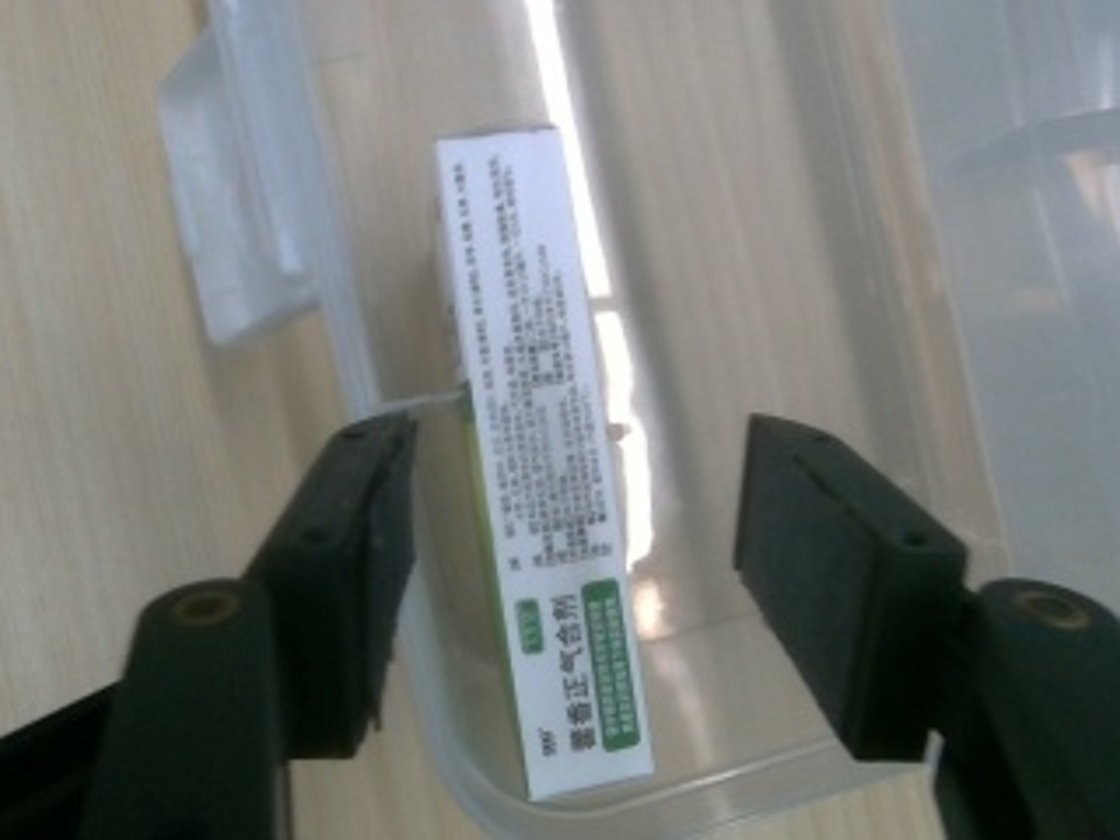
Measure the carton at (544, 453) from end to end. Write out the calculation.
Physical size ≈ 13.7 cm
Edges: (493, 134), (598, 787)
Size in the image = √((598 − 493)² + (787 − 134)²) = 661 px
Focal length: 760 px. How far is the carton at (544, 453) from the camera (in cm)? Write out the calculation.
Distance = focal length × physical size / size in the image = 760 × 13.7 / 661 = 15.8 cm
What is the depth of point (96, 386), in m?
0.243
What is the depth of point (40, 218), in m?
0.241
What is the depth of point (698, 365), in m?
0.263
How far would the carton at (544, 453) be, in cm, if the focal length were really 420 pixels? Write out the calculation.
Distance = focal length × physical size / size in the image = 420 × 13.7 / 661 = 8.7 cm
